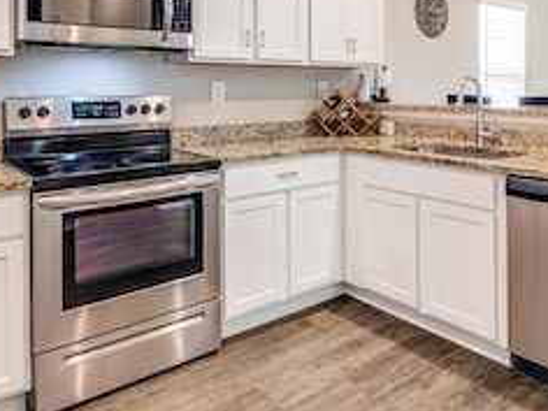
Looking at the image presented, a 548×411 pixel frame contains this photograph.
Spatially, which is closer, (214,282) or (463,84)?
(214,282)

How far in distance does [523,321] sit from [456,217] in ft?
1.68

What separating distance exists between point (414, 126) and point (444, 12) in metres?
1.57

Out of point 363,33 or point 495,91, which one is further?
point 495,91

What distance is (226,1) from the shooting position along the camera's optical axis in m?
2.85

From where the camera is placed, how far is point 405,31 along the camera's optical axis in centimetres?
412

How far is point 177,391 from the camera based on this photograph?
8.45ft

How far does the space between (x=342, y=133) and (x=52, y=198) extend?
1.83 metres

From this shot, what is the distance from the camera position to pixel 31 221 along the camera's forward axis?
7.46ft

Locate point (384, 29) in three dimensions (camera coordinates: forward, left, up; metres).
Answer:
(3.81, -0.80, 1.26)

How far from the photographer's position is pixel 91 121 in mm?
2799

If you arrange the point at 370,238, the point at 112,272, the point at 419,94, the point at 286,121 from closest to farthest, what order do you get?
the point at 112,272
the point at 370,238
the point at 286,121
the point at 419,94

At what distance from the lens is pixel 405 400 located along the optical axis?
92.6 inches

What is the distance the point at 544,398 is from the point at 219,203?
159 cm

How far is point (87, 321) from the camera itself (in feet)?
8.05

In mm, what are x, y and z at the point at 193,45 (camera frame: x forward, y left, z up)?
(2781, 377, 800)

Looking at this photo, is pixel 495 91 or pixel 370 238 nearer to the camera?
pixel 370 238

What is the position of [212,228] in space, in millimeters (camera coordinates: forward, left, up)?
(2699, 247, -77)

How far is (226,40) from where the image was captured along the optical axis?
290 centimetres

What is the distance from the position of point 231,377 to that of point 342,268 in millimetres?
898

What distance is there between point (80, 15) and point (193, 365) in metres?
1.59

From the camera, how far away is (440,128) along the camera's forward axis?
3.22m

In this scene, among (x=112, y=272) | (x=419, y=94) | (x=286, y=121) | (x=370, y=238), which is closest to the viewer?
(x=112, y=272)
